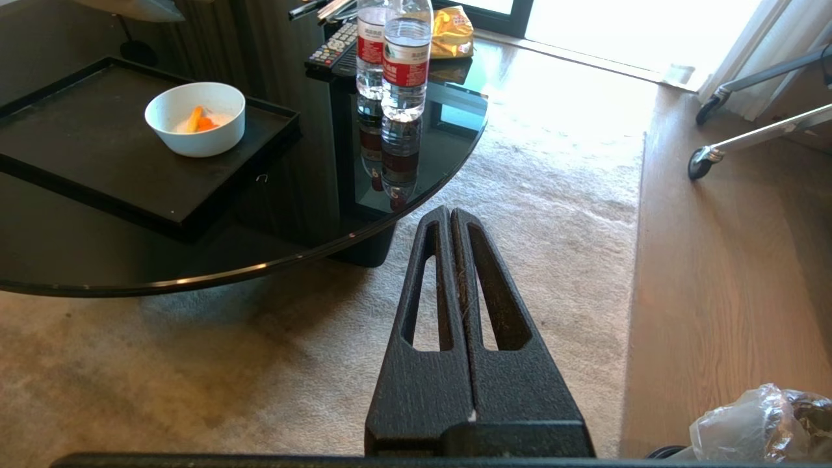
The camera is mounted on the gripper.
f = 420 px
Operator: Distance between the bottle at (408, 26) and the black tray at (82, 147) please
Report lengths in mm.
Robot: About 454 mm.
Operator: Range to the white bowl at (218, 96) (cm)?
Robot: About 58.2 cm.
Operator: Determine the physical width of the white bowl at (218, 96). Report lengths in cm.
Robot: About 12.2 cm.
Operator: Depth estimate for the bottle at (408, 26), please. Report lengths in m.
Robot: About 0.537 m.
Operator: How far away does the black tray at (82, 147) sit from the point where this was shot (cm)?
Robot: About 54.1 cm.
